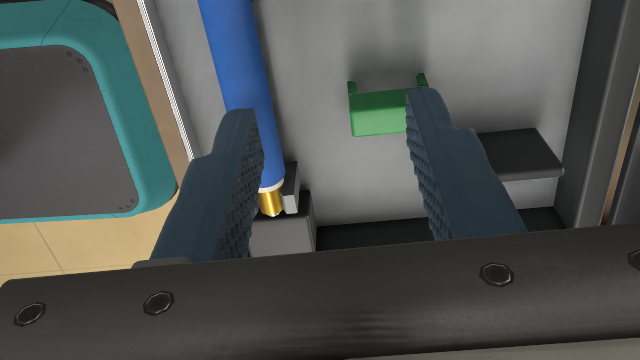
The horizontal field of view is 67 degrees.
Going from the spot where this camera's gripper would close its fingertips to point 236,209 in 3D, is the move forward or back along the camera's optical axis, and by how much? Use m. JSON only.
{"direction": "back", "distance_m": 0.040}

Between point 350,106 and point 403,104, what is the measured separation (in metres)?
0.020

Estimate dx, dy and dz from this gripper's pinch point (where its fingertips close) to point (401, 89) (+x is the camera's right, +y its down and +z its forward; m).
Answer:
(0.028, -0.017, 0.028)

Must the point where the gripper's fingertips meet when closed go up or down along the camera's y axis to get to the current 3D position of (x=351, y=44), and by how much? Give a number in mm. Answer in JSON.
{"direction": "up", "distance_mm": 36}

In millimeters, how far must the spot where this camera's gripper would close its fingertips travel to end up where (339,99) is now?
49

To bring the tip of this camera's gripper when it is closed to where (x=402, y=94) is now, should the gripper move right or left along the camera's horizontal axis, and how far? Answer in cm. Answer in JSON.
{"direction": "right", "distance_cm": 2.8}

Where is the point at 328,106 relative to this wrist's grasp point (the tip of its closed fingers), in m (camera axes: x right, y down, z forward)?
(0.000, -0.014, 0.048)

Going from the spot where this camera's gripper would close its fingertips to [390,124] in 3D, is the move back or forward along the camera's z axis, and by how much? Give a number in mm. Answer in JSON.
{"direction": "forward", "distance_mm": 21}

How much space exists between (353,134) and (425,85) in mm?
35

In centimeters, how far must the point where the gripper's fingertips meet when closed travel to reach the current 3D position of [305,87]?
4.9

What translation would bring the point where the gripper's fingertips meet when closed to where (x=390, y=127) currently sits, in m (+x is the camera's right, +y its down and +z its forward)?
(0.023, -0.002, 0.022)

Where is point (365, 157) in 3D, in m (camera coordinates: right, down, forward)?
(0.021, -0.010, 0.226)

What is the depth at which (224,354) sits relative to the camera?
0.065 m

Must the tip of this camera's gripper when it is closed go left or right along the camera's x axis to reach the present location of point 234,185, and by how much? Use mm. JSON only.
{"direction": "left", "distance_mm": 26}

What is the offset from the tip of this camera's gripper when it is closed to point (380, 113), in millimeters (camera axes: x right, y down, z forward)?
(19, -6, 19)

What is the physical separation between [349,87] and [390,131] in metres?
0.028

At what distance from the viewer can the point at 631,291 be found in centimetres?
6.5

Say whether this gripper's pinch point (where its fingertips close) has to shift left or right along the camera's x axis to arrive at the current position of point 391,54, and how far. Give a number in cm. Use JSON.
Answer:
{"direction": "right", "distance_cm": 2.5}

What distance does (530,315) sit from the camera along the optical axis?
0.209ft

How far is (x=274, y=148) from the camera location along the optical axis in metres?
0.195
